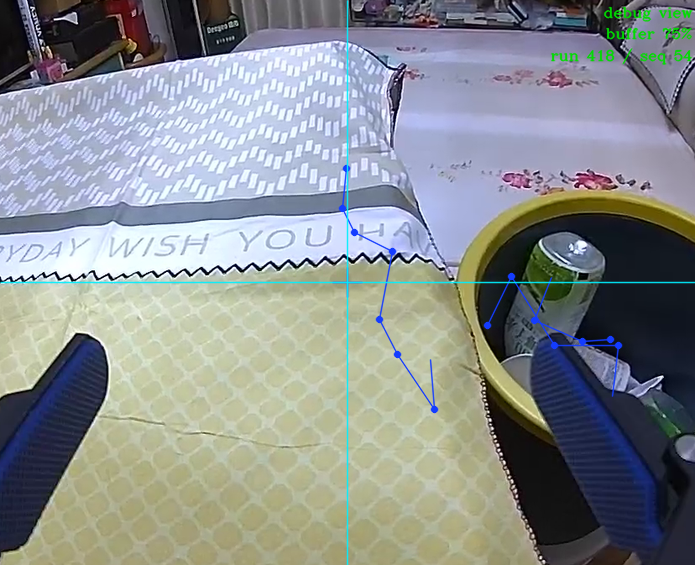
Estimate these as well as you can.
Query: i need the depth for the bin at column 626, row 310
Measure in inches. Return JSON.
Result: {"value_in": 15.9}
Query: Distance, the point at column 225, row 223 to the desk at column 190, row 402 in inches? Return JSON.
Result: {"value_in": 5.2}
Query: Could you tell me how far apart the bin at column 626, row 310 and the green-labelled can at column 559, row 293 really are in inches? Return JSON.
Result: {"value_in": 4.2}
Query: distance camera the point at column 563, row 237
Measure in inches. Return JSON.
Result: {"value_in": 14.4}
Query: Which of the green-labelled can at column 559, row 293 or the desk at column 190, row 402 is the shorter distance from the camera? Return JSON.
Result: {"value": "desk"}
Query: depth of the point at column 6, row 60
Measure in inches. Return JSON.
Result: {"value_in": 63.1}
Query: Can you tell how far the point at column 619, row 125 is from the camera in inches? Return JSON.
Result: {"value_in": 55.7}
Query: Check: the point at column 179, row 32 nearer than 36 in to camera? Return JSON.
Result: {"value": false}
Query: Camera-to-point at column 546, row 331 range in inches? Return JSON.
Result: {"value_in": 14.8}
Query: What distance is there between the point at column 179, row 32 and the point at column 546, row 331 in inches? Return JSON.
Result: {"value_in": 97.1}
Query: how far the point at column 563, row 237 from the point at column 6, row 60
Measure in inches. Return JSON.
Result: {"value_in": 84.2}
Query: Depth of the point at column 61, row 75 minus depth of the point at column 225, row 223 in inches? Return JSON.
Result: {"value_in": 54.0}
